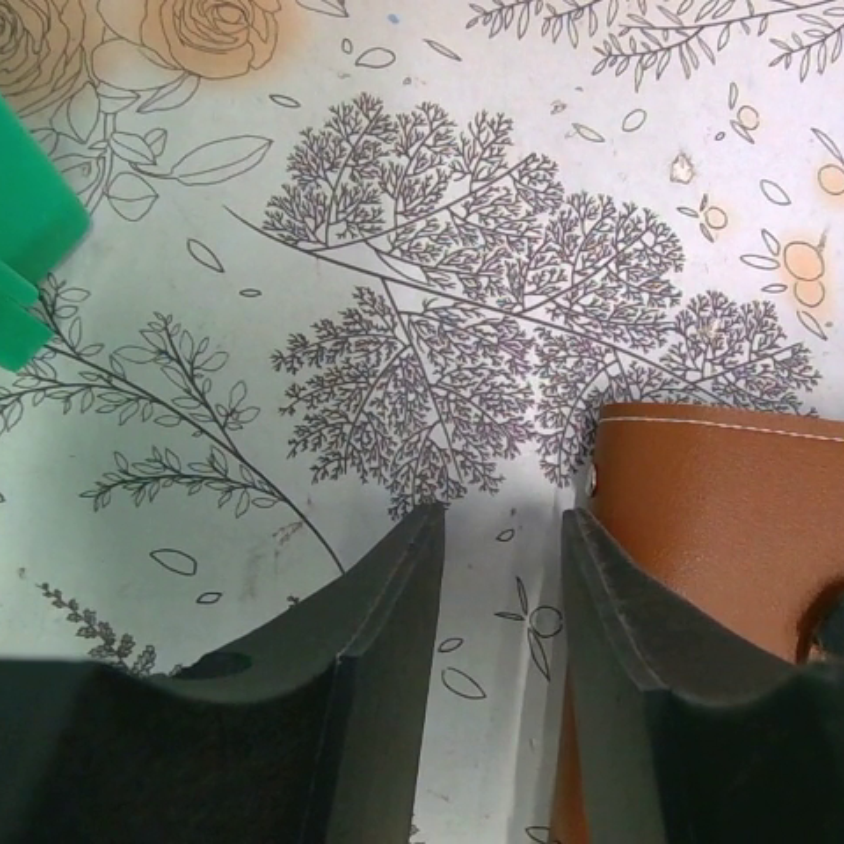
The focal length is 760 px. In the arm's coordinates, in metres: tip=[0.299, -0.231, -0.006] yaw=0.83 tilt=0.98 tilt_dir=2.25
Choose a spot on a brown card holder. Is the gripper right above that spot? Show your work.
Brown card holder: pixel (767, 509)
Spot straight below the gripper: (497, 523)
Error right in the image ≈ 0.051 m
Error up in the image ≈ 0.003 m
Image right, in the arm's axes = (cos(yaw), sin(yaw)) = (cos(0.83), sin(0.83)) = (0.675, 0.738)
Image up, in the arm's axes = (-sin(yaw), cos(yaw)) = (-0.738, 0.675)
Move = error right × image right + error up × image up = 0.051 × (0.675, 0.738) + 0.003 × (-0.738, 0.675) = (0.032, 0.040) m
Target = tip + move = (0.299, -0.231) + (0.032, 0.040) = (0.331, -0.191) m
Distance to move = √(0.032² + 0.040²) = 0.051 m
Lined up (within 0.02 m)? 0.051 ≥ 0.02, so no
